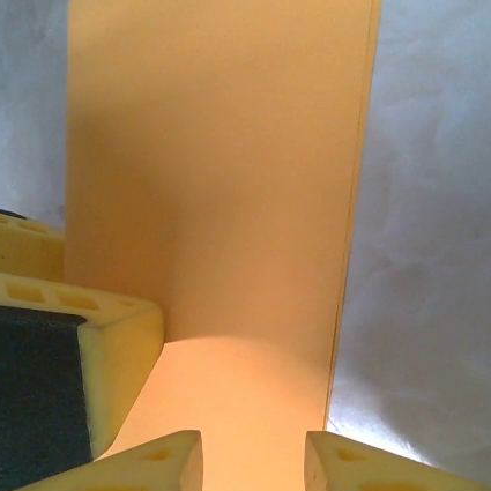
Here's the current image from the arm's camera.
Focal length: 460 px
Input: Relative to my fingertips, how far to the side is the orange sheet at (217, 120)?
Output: Left 1.0 centimetres
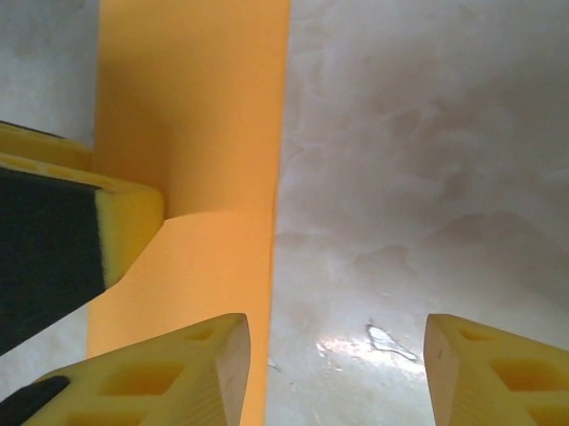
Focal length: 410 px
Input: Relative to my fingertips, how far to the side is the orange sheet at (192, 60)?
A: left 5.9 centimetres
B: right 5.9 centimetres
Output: A
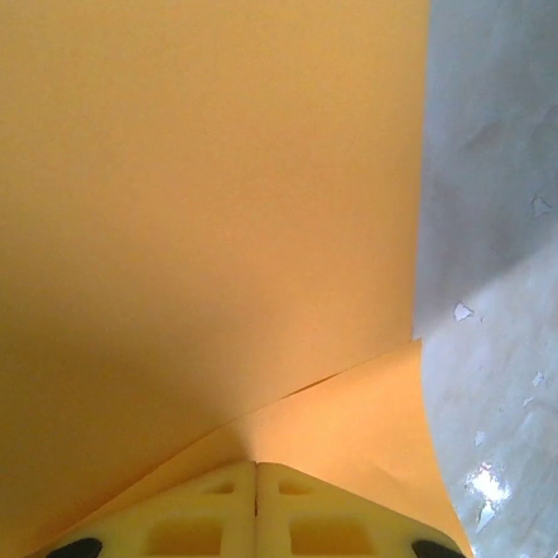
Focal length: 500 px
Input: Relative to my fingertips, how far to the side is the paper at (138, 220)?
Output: Left 1.6 centimetres
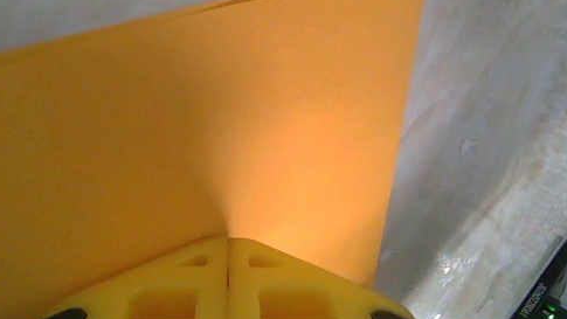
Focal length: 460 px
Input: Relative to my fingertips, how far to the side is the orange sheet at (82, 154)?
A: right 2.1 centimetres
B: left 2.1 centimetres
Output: B
